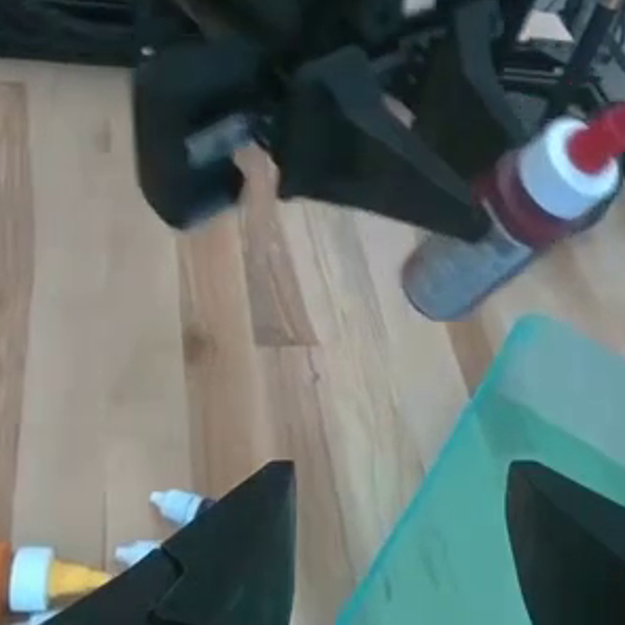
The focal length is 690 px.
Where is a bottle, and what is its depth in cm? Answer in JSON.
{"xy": [554, 181], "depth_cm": 20.8}
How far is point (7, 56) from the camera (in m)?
0.539
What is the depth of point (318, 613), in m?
0.339
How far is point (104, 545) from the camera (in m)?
0.336
